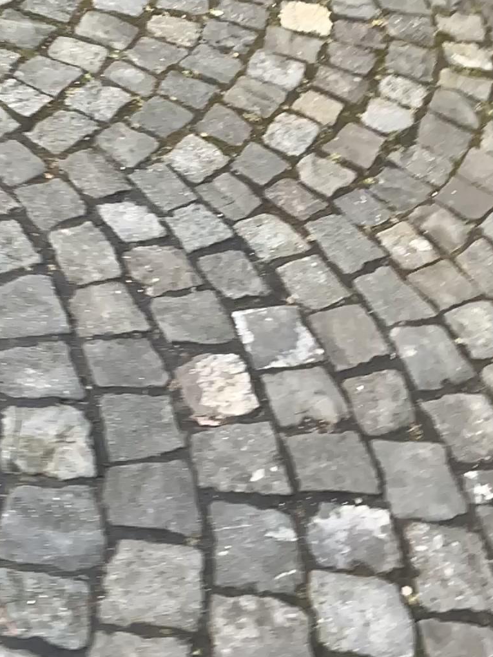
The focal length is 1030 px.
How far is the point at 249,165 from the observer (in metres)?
1.57

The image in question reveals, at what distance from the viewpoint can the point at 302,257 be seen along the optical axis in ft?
4.76

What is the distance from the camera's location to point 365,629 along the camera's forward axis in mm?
1074

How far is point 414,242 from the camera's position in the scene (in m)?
1.53

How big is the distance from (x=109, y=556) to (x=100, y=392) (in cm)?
21

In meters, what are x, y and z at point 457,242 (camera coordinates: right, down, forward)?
(0.32, -0.13, 1.56)

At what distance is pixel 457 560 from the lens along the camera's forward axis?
3.83 ft

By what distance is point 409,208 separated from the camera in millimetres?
1588

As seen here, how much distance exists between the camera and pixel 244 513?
1.14m

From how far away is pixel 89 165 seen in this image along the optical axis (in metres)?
1.48

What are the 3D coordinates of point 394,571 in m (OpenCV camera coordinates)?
(0.16, 0.26, 1.14)

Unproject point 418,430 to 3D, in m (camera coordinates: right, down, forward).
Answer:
(0.21, 0.12, 1.29)

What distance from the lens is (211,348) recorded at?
1292 mm
